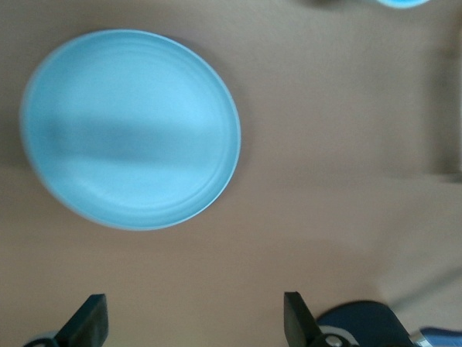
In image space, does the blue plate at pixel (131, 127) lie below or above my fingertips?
In the image, the blue plate at pixel (131, 127) is above the fingertips.

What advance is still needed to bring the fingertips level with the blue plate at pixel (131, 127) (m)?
Still 0.145 m.

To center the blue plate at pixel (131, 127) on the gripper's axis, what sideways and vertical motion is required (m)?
Needs 0.072 m to the left and 0.103 m up to point at the blue plate at pixel (131, 127).

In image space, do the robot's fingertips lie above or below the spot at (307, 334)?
The robot's fingertips appear above the spot at (307, 334) in the 2D image.

